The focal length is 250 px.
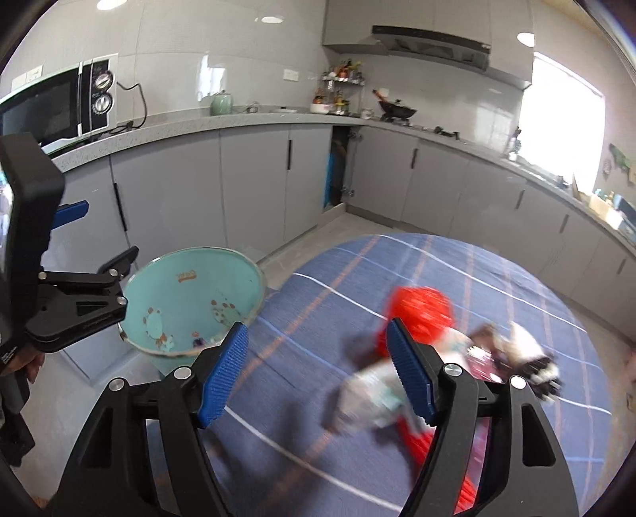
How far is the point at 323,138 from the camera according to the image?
127.7cm

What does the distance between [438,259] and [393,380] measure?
28.7 cm

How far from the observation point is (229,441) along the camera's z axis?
0.475 feet

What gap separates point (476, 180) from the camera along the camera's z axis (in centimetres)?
134.2

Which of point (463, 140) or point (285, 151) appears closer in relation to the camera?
point (285, 151)

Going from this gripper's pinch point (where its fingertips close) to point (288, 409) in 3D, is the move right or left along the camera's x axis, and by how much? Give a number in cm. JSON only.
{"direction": "left", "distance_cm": 2.2}

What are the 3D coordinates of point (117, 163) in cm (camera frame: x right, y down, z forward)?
(-52.9, -26.1, 46.3)

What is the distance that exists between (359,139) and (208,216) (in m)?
1.328

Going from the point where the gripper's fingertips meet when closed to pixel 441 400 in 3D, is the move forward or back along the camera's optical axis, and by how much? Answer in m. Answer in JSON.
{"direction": "back", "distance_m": 0.068}

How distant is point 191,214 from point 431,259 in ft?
2.470

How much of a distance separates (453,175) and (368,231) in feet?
2.491

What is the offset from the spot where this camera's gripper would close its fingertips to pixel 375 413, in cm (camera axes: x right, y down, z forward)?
(4.4, 7.5, 2.1)

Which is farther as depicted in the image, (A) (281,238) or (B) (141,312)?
(A) (281,238)

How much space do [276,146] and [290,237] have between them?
561 mm

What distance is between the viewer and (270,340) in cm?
22.9

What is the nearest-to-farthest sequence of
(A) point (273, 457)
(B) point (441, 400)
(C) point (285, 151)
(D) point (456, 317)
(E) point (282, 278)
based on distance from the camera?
1. (B) point (441, 400)
2. (A) point (273, 457)
3. (D) point (456, 317)
4. (C) point (285, 151)
5. (E) point (282, 278)

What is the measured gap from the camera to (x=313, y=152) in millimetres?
1254

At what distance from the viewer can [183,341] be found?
1.402 ft

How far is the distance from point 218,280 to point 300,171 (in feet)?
3.145

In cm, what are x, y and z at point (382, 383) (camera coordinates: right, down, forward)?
(5.4, 9.6, 17.2)

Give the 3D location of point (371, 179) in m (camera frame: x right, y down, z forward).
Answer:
(0.433, -0.620, 1.772)

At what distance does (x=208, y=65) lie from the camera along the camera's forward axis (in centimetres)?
97.6

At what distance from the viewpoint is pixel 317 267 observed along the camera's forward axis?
34.2 cm

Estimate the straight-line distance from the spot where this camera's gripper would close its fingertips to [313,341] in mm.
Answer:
115

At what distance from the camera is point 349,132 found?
1696mm

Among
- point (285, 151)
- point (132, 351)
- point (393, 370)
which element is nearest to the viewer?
point (393, 370)

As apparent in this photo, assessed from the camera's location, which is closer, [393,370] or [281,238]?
[393,370]
